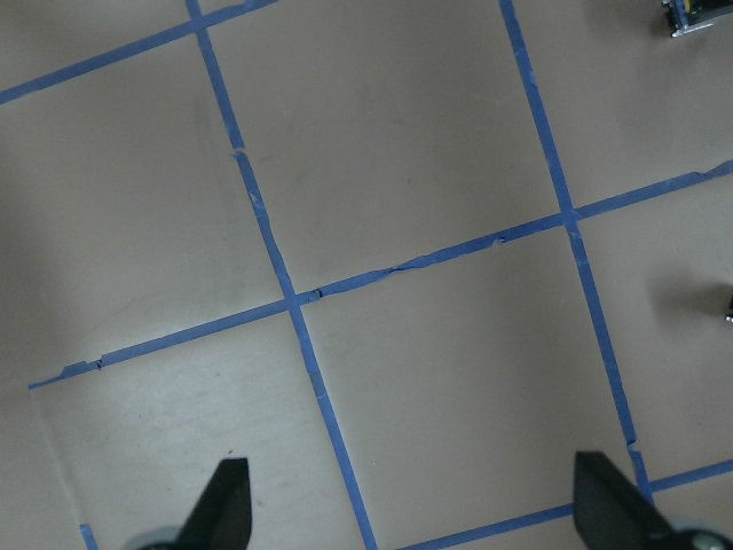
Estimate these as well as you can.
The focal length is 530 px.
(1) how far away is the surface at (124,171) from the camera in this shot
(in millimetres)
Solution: Roughly 448 millimetres from the viewpoint.
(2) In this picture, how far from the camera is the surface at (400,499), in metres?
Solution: The camera is 0.464 metres from the surface at (400,499).
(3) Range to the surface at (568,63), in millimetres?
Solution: It's 419 millimetres away.
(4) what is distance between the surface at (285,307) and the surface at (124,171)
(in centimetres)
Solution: ~17.8 centimetres
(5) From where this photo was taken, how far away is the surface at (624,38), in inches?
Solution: 16.3 inches.
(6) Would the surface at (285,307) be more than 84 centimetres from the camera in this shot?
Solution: No.
